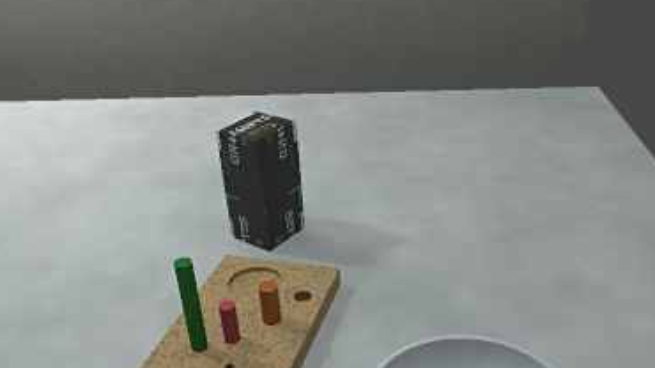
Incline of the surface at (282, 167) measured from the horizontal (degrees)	90°
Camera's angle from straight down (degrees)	63°
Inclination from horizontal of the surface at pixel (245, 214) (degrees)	90°
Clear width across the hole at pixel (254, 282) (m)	0.03 meters
